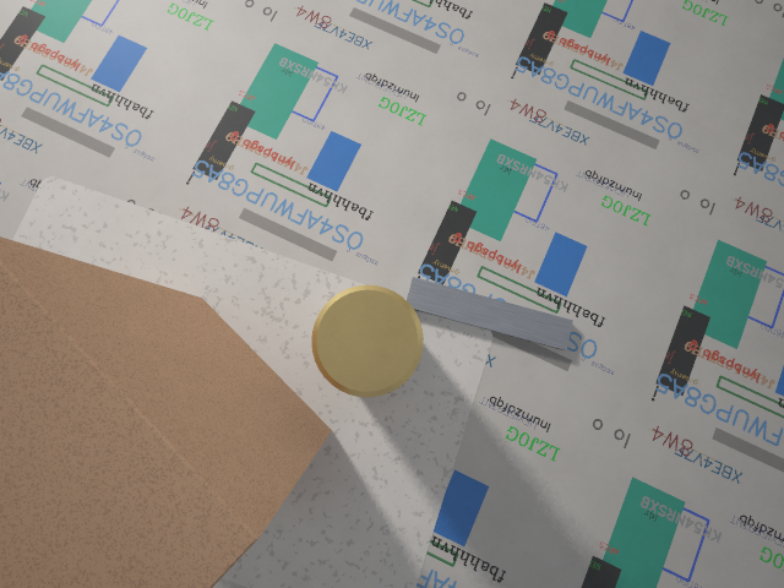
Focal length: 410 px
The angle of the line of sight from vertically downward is 8 deg.
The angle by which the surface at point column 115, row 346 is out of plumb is 0 deg.
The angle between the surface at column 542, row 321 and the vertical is 90 deg.
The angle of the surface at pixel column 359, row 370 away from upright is 90 deg.
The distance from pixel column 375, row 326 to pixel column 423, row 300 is 11 cm.
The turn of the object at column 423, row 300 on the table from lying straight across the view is 15 deg.
